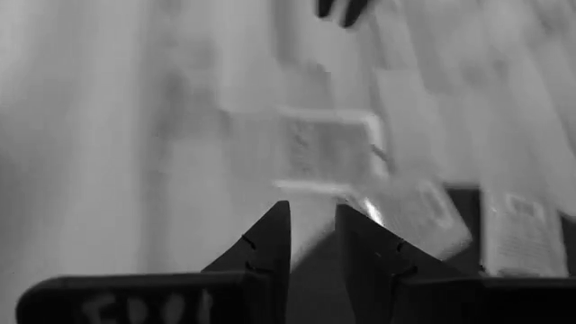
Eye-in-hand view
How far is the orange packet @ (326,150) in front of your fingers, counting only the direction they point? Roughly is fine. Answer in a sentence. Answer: Moving straight along its axis, the tool tip reaches the level of the orange packet @ (326,150) after 0.11 m.
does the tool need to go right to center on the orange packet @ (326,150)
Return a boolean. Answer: True
